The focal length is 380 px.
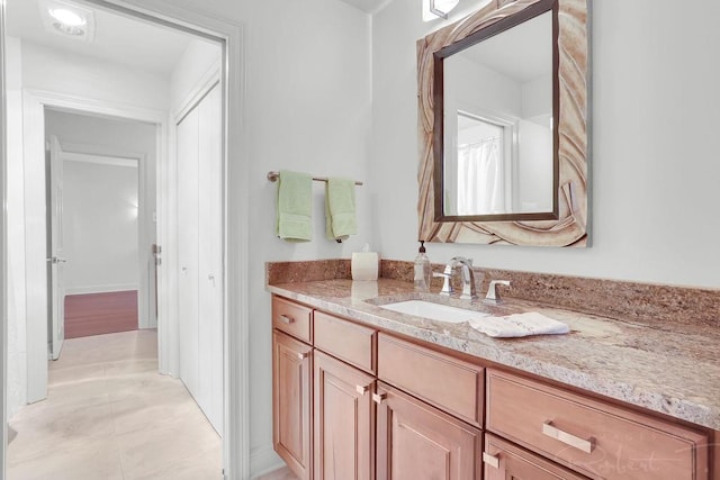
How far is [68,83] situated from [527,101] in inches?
119

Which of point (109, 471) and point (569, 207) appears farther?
point (109, 471)

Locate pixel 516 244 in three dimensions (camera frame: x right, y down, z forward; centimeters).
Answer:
(60, 2, 144)

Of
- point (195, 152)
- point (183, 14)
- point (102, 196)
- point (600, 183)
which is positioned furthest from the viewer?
point (102, 196)

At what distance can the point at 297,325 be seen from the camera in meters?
1.60

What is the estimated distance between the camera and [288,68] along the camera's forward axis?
6.15 ft

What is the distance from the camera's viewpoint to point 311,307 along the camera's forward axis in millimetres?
1507

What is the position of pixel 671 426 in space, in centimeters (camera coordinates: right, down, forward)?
(49, 29, 60)

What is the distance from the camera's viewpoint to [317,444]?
1.48 meters

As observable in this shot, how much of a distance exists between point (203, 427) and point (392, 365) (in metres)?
1.68

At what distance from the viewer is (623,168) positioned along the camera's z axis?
1.16 metres

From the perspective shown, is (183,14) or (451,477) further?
(183,14)

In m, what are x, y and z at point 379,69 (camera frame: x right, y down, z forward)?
(0.11, -0.95, 2.09)

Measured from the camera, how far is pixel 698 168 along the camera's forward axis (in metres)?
1.02

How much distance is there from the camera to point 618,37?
3.84 feet

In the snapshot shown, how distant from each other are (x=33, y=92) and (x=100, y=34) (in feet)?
2.11

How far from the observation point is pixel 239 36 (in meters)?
1.71

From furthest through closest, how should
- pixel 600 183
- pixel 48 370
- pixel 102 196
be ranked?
pixel 102 196, pixel 48 370, pixel 600 183

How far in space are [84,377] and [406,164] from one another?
2963mm

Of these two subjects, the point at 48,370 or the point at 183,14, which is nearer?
the point at 183,14

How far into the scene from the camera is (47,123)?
396 centimetres

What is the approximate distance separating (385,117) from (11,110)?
7.89ft

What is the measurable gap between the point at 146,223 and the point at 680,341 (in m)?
4.78
